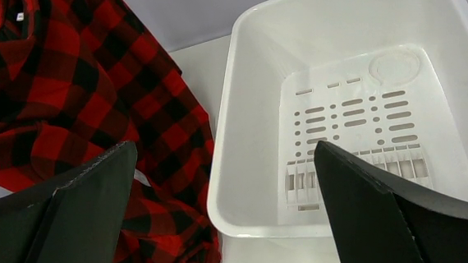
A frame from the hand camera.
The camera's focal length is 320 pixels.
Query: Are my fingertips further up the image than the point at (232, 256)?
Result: Yes.
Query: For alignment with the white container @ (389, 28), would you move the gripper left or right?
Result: Hmm, right.
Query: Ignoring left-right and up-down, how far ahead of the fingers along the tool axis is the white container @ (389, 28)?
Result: That'd be 32.0 centimetres.
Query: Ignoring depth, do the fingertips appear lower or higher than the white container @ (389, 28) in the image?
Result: In the image, the fingertips appear lower than the white container @ (389, 28).
